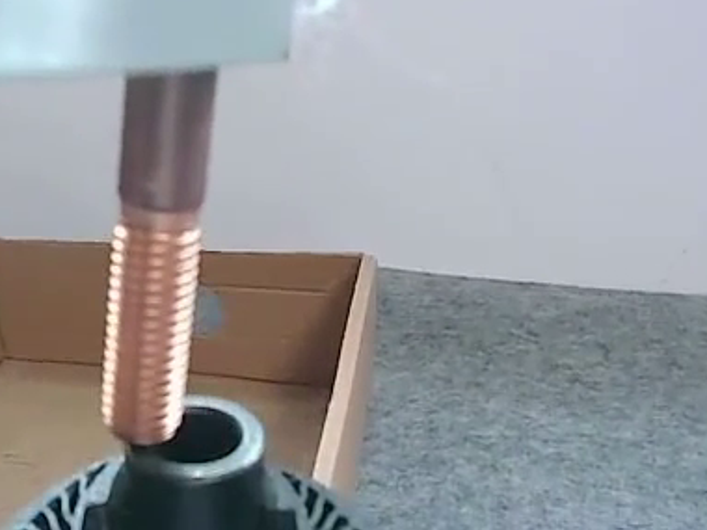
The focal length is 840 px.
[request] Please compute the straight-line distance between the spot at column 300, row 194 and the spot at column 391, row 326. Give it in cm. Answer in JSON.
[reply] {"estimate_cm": 10.0}
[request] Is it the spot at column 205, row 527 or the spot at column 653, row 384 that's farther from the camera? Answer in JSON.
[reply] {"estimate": "spot at column 653, row 384"}
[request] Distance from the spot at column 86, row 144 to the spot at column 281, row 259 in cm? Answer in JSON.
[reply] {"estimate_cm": 19.5}
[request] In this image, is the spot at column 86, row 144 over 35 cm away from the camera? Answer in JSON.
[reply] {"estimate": true}
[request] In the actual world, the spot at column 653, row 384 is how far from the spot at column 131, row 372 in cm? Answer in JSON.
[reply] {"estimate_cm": 33.6}
